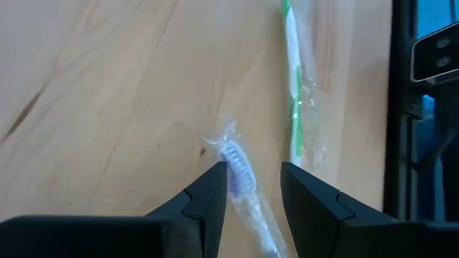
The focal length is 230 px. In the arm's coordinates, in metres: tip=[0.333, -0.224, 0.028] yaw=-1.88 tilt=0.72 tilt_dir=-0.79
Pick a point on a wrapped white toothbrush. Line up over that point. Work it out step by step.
Wrapped white toothbrush: pixel (241, 188)
Going straight down, the gripper lands at: (233, 176)
Gap right in the image ~ 0.005 m
Gap up in the image ~ -0.007 m
Image right, in the arm's axes = (cos(yaw), sin(yaw)) = (cos(-1.88), sin(-1.88)) = (-0.304, -0.953)
Image up, in the arm's axes = (-sin(yaw), cos(yaw)) = (0.953, -0.304)
Move = gap right * image right + gap up * image up = 0.005 * (-0.304, -0.953) + (-0.007) * (0.953, -0.304) = (-0.008, -0.003) m
Goal = tip + move = (0.333, -0.224) + (-0.008, -0.003) = (0.325, -0.227) m
Length of the move = sqrt((-0.008)**2 + (-0.003)**2) = 0.009 m
Lined up before moving (within 0.02 m)? 0.009 < 0.02, so yes
